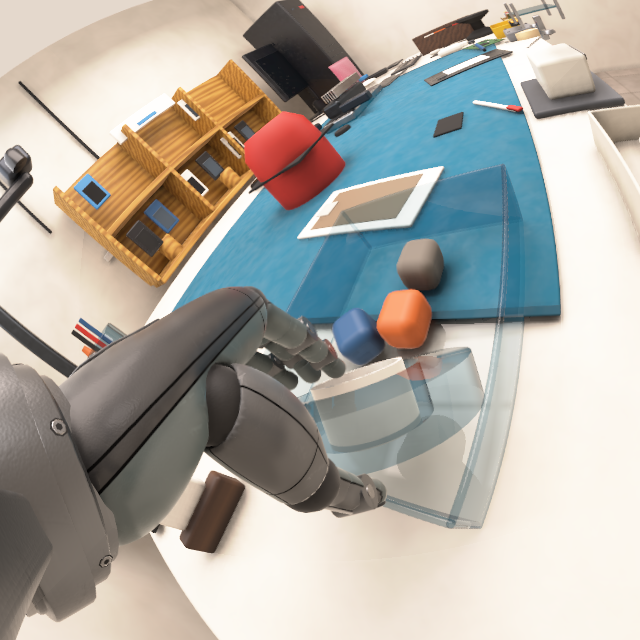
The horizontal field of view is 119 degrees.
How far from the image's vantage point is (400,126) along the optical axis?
833 millimetres

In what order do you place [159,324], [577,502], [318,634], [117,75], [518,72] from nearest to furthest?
[159,324], [577,502], [318,634], [518,72], [117,75]

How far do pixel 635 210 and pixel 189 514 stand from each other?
646 millimetres

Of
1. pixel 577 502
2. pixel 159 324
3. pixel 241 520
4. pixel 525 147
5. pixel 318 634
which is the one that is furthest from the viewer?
pixel 525 147

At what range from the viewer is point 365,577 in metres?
0.210

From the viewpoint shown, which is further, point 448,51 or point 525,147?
point 448,51

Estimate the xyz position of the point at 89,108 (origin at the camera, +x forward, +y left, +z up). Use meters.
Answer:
(1.413, 1.686, 1.547)

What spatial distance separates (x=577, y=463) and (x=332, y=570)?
24.2 cm

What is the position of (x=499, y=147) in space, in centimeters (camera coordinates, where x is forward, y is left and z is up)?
(44.4, -33.6, 32.3)

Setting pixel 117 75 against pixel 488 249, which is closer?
pixel 488 249

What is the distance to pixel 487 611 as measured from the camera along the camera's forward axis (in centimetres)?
13.2

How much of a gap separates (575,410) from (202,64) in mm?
3332

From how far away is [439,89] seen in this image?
879mm

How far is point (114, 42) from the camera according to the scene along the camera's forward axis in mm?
1400

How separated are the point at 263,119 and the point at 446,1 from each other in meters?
2.201

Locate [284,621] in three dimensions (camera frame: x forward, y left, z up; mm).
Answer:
(212, 38, -318)

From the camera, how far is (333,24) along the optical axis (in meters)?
2.205

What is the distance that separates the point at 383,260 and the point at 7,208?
175.2 cm

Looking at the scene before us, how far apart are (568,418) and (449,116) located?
790 millimetres

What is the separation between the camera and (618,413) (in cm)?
15.6

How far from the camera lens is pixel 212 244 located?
1.506 m

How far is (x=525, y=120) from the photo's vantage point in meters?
0.438
